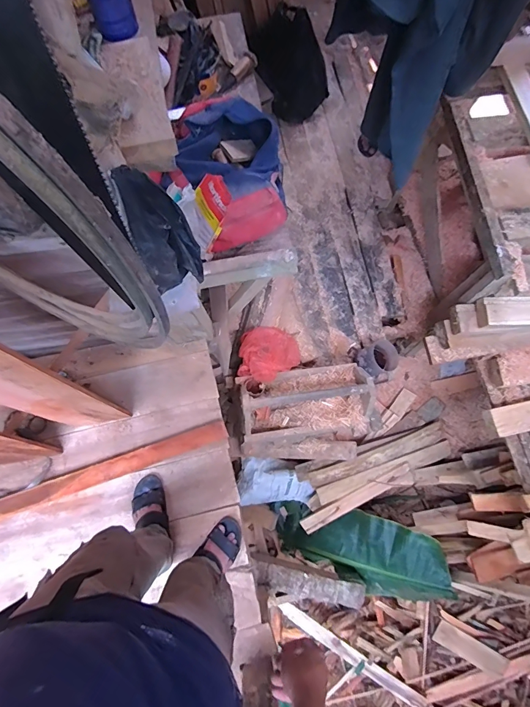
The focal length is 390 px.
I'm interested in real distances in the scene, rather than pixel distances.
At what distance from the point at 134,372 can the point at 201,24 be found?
1.14m

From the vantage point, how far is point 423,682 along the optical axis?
2.15 metres

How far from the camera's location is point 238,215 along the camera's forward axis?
1.04 meters

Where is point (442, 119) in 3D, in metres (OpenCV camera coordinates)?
(0.689, -0.910, 1.532)

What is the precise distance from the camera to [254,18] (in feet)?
6.70

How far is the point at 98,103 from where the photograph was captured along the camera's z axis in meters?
0.37

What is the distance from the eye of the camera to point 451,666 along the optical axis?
6.980 feet

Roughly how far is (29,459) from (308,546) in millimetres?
1665

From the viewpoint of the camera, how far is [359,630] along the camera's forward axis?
222.8cm

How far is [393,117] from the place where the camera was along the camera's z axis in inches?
23.60

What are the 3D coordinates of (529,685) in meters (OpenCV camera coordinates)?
(1.370, 1.718, 2.039)

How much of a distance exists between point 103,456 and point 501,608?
2.16m

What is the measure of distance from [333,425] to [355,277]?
2.599 feet

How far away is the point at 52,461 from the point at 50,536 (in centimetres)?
23.2

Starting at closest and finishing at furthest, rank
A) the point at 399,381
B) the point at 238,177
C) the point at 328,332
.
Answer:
the point at 238,177, the point at 328,332, the point at 399,381

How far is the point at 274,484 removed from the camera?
2.07m

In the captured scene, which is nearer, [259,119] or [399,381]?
[259,119]

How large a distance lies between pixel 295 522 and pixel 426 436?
3.001 ft

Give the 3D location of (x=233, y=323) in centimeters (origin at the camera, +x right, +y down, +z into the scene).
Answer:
(-13.3, -12.5, 166.5)

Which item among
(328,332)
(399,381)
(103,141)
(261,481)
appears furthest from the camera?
(399,381)

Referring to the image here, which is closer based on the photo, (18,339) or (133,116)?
(133,116)

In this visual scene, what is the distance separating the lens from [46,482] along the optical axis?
125.4 centimetres
